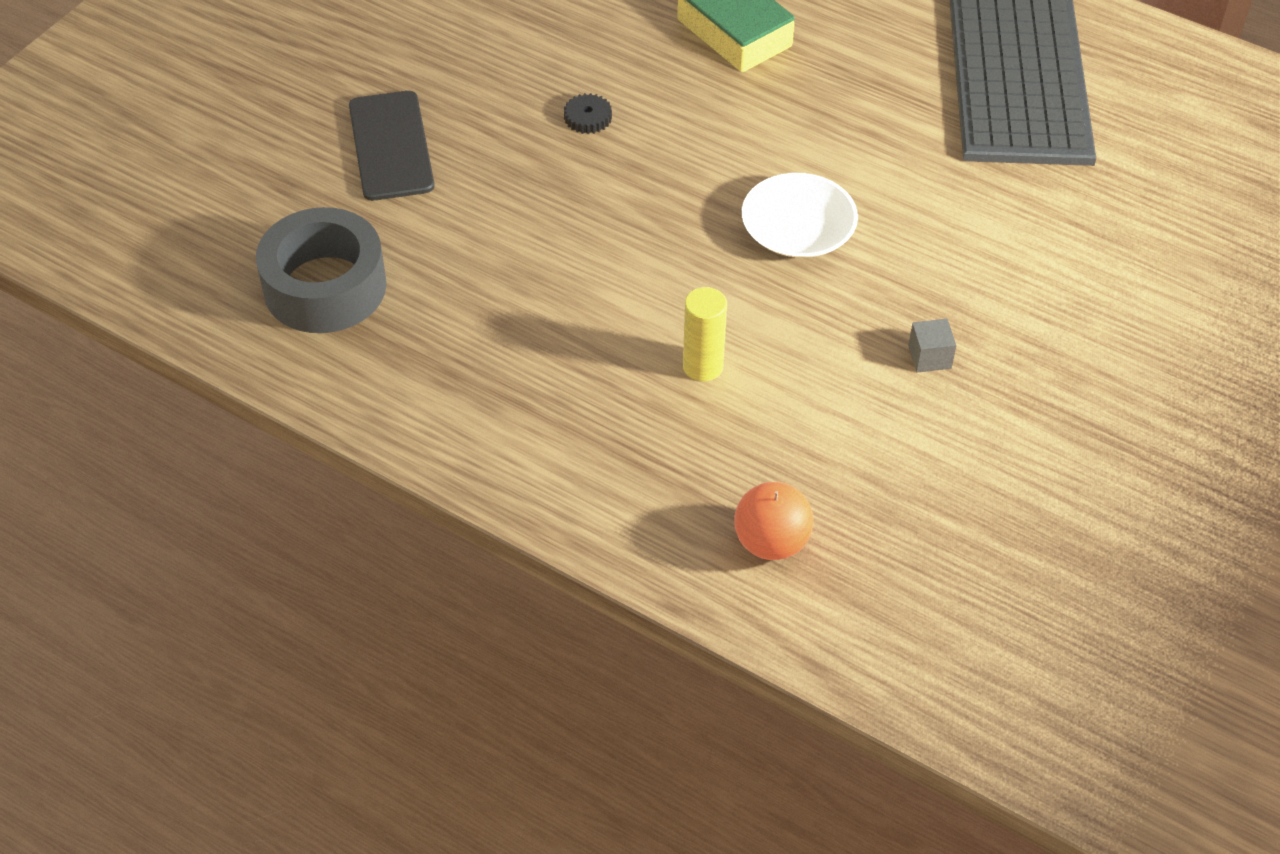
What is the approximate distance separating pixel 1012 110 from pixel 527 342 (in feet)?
1.843

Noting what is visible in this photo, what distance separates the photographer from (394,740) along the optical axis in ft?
7.326

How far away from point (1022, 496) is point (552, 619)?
86.4 centimetres

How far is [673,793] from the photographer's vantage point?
2192mm

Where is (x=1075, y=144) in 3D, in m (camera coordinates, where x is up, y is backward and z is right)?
(0.280, -1.859, 0.432)

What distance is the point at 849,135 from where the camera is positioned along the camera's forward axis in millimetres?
1890

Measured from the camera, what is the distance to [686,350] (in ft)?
5.482

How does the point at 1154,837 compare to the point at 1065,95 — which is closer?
the point at 1154,837

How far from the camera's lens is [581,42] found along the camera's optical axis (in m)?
1.975

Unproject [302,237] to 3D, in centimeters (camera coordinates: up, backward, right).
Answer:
(17.7, -175.3, -31.6)

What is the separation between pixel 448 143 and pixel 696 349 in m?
0.393

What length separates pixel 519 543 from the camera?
5.192 feet

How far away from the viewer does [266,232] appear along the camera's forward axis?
173.7cm

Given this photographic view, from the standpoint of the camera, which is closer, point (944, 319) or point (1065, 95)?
point (944, 319)

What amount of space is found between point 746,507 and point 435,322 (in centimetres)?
37.3

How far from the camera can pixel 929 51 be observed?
6.458ft

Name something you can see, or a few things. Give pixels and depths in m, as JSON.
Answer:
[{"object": "phone", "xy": [391, 145], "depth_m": 1.866}, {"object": "cylinder", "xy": [704, 334], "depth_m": 1.640}]
